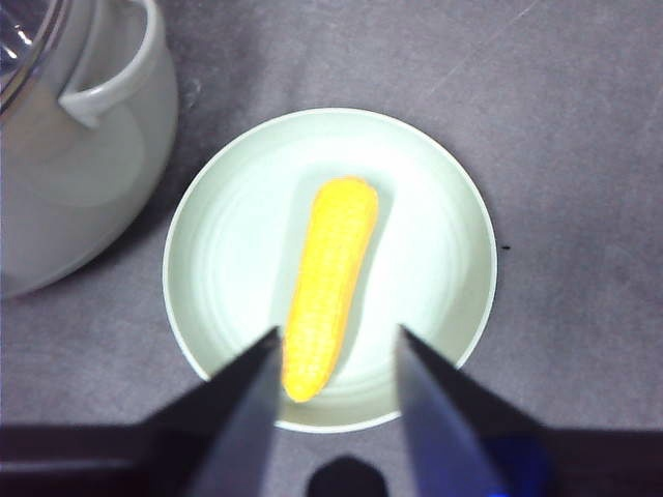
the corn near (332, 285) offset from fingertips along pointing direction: 11.9cm
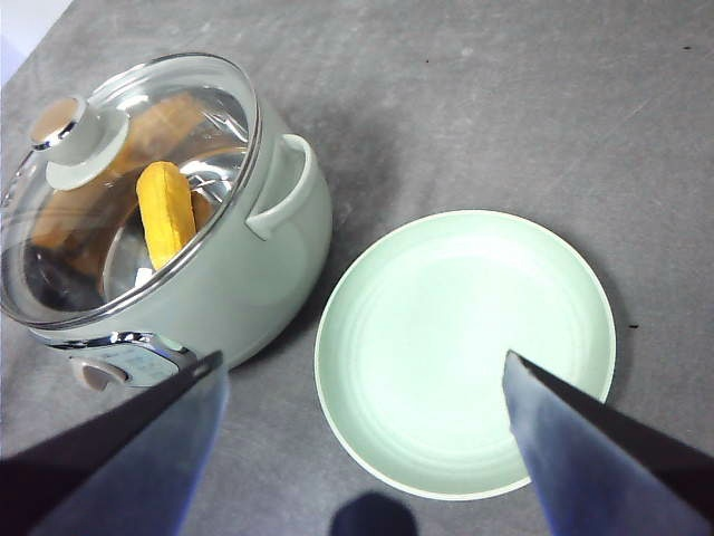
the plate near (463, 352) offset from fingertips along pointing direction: 19.0cm
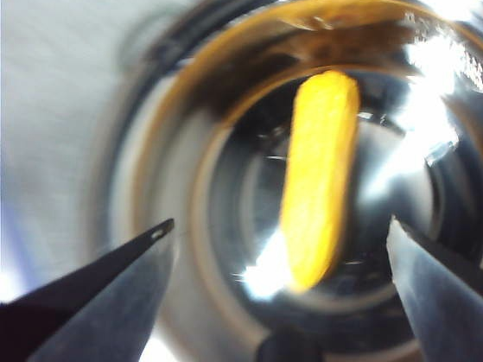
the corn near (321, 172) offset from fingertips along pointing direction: 9.0cm
